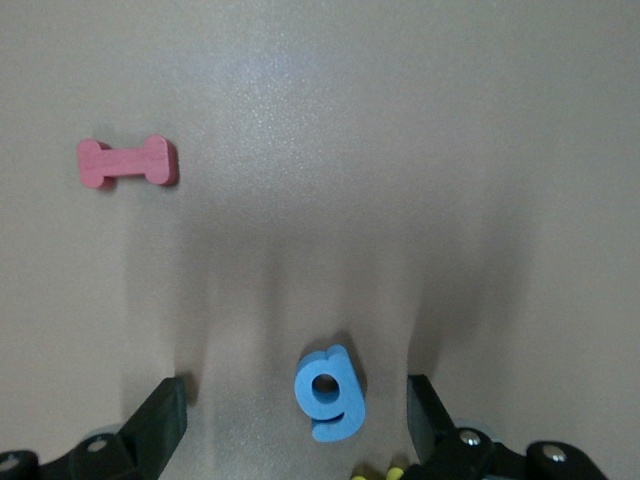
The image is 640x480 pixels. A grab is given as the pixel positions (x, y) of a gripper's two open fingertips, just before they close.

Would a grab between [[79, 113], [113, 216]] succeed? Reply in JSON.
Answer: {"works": true}

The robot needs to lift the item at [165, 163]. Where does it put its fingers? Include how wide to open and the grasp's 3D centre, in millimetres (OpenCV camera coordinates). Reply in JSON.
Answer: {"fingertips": [[66, 128], [202, 185]], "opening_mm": 53, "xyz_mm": [-68, -30, 139]}

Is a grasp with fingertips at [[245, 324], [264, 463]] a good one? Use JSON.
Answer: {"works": false, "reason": "misses"}

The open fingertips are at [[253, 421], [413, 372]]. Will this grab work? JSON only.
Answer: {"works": true}

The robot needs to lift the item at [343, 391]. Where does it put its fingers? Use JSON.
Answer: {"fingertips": [[275, 410], [387, 371]]}

